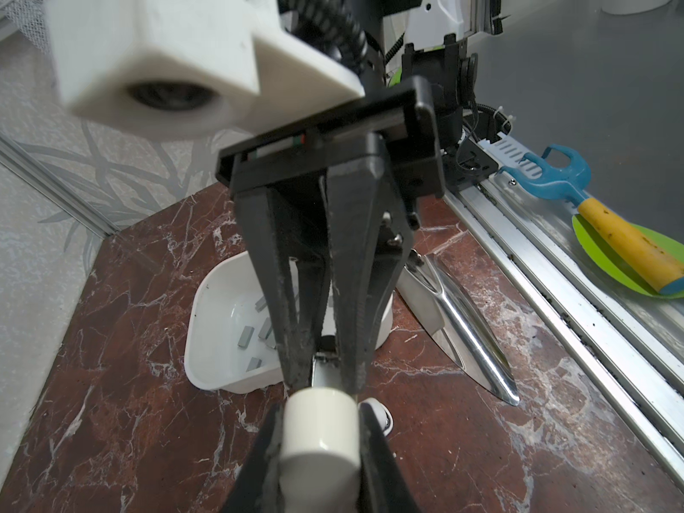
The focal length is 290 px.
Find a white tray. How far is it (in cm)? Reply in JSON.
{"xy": [199, 355], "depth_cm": 33.9}
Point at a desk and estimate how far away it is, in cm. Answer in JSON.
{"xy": [126, 421], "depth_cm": 38.6}
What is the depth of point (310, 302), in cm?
14.3
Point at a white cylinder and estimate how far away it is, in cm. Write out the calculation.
Position in the image: (320, 448)
Opposite edges: (281, 449), (359, 449)
Apparent size = 359 - 281 = 78 px
True size ≈ 2.0 cm
Distance = focal length × true size / apparent size = 290 × 2.0 / 78 = 7.4 cm
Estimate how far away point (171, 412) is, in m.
0.370
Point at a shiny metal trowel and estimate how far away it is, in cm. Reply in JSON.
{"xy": [460, 319], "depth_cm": 29.7}
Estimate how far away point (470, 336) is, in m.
0.289
